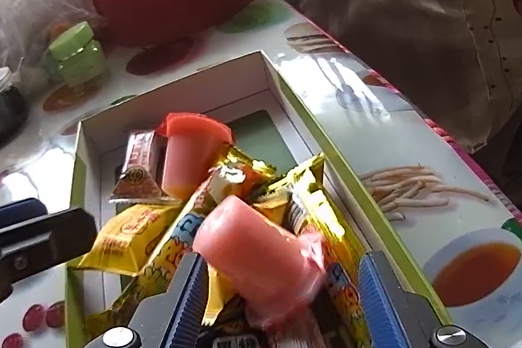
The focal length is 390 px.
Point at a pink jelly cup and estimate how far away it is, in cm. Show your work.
Position in the image: (276, 267)
Endpoints: (224, 200), (307, 307)
Size in the image = √((307 − 224)² + (307 − 200)²) = 135 px
Physical size ≈ 5.3 cm
Depth = focal length × physical size / size in the image = 390 × 5.3 / 135 = 15.3 cm
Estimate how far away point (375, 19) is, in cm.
56.1
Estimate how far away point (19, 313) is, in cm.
19.1
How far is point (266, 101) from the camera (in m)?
0.284
